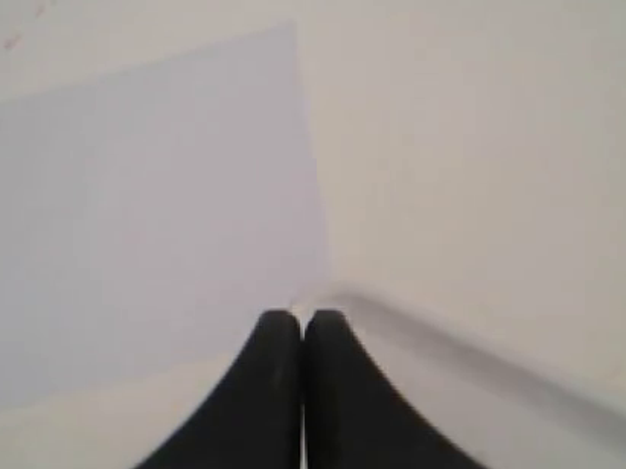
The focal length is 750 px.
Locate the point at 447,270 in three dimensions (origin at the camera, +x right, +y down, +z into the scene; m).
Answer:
(0.063, 0.017, 0.356)

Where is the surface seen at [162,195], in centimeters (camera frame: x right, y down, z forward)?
(-8.3, -2.1, 41.0)

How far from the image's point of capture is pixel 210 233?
39.1cm

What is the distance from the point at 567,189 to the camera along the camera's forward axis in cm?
36.5

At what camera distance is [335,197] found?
0.388 meters

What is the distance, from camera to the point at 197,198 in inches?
15.90

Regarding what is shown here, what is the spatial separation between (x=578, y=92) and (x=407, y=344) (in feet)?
0.535

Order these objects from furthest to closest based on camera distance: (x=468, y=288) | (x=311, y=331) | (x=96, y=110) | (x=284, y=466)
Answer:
(x=96, y=110) → (x=468, y=288) → (x=311, y=331) → (x=284, y=466)

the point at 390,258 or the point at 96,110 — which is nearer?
the point at 390,258

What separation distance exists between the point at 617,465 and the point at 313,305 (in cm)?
14.1

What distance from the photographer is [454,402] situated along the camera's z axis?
0.325 m

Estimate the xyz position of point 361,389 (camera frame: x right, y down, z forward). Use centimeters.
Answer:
(0.6, 1.8, 9.0)

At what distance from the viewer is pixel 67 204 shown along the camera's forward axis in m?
0.420

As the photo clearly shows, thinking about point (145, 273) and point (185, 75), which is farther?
point (185, 75)

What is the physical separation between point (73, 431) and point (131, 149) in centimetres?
16.0

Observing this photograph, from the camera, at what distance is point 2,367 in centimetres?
37.7

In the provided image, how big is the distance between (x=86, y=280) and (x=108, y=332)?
35 millimetres

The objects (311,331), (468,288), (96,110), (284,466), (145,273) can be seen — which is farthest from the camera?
(96,110)

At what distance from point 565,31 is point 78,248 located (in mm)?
290

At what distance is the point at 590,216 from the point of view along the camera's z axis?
1.168 feet

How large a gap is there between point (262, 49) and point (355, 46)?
2.25 inches

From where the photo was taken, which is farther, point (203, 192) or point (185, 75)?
point (185, 75)

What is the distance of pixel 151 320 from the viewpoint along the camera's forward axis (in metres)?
0.374
